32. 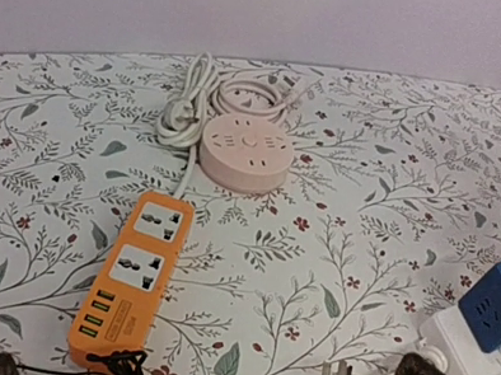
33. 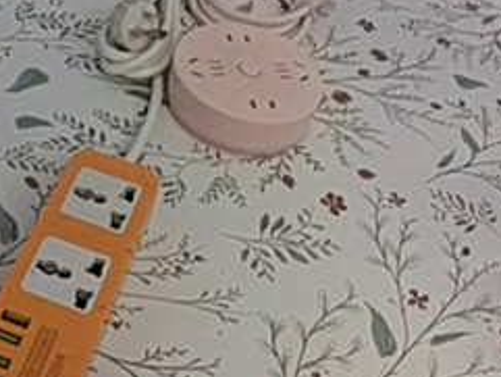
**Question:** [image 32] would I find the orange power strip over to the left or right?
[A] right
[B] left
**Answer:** [B] left

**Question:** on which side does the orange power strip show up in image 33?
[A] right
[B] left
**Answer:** [B] left

